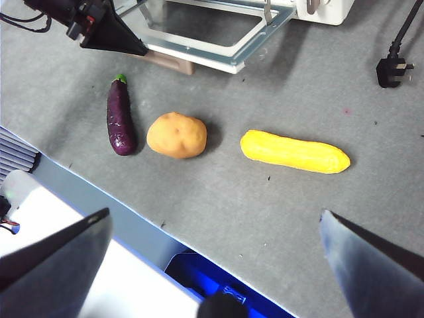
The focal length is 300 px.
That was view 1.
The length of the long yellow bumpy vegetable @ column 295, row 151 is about 0.136 meters.
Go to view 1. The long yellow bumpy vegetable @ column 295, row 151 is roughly 0.034 meters across.
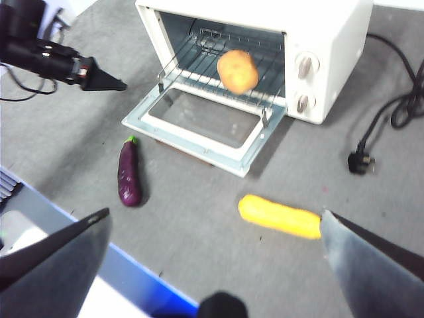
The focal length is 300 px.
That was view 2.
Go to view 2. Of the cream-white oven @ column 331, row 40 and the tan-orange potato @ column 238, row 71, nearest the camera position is the cream-white oven.
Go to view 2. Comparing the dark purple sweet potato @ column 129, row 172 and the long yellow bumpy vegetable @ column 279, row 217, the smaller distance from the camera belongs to the long yellow bumpy vegetable.
